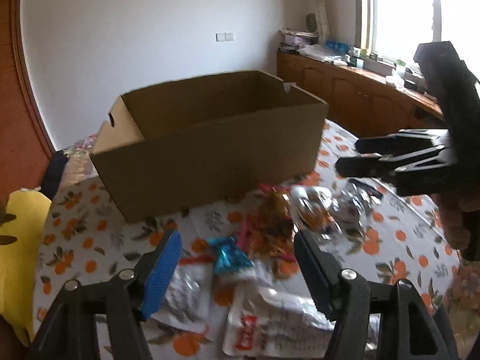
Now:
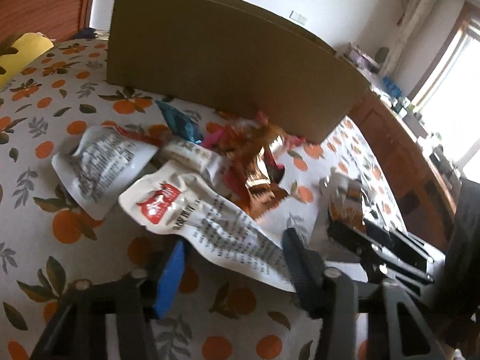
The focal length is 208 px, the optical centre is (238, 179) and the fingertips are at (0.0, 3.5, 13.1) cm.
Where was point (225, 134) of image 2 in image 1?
[249, 222]
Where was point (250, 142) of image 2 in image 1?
[270, 218]
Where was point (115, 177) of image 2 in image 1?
[198, 301]
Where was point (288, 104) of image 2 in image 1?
[276, 163]
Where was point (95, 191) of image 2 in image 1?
[190, 316]
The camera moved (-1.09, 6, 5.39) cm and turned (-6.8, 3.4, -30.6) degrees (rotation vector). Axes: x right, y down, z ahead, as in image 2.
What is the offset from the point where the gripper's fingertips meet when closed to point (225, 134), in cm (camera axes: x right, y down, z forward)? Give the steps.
In image 1: (249, 222)
Lens distortion: small
Corrected for the turn = (249, 222) rotated by (6.8, -3.4, 30.6) degrees = (220, 194)
Shift in y = 194 − 134 = 60 px
Pixels from centre = 194 − 179 = 15 px
Depth = (focal length × move down − pixels from centre × move ahead) ÷ shift = (208 × 6 − 15 × 5.39) ÷ 60 = (1248 − 80.85) ÷ 60 = 1167.15 ÷ 60 = 19.5 cm
Right of the camera = (x − centre x) × depth ÷ focal length = (225 − 238) × 19.5 ÷ 208 = -1.2 cm
Down from the camera = (y − centre y) × depth ÷ focal length = (134 − 179) × 19.5 ÷ 208 = -4.2 cm
From the fingertips = (right, down, depth) − fingertips = (-1.2, -4.2, 19.5) − (0.0, 3.5, 13.1) = (-1.2, -7.7, 6.4) cm
Between the fingers? no
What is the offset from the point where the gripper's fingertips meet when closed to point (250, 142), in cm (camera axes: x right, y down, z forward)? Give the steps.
In image 1: (270, 218)
Lens distortion: small
Corrected for the turn = (270, 218) rotated by (6.8, -3.4, 30.6) degrees = (240, 201)
Shift in y = 201 − 142 = 59 px
Pixels from centre = 201 − 179 = 22 px
Depth = (focal length × move down − pixels from centre × move ahead) ÷ shift = (208 × 6 − 22 × 5.39) ÷ 59 = (1248 − 118.58) ÷ 59 = 1129.42 ÷ 59 = 19.1 cm
Right of the camera = (x − centre x) × depth ÷ focal length = (250 − 238) × 19.1 ÷ 208 = 1.1 cm
Down from the camera = (y − centre y) × depth ÷ focal length = (142 − 179) × 19.1 ÷ 208 = -3.4 cm
From the fingertips = (right, down, depth) − fingertips = (1.1, -3.4, 19.1) − (0.0, 3.5, 13.1) = (1.1, -6.9, 6.0) cm
Between the fingers? no
